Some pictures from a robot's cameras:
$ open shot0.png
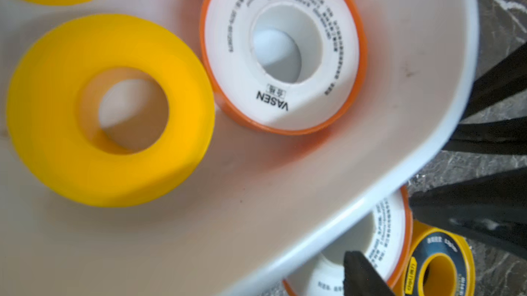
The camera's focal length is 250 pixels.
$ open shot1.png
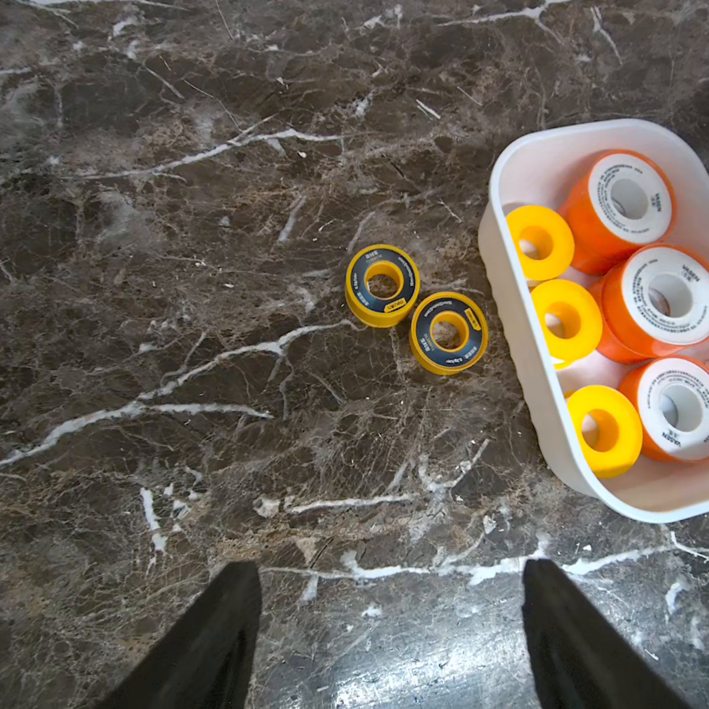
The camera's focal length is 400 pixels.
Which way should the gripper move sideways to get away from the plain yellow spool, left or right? left
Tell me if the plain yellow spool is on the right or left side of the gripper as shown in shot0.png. left
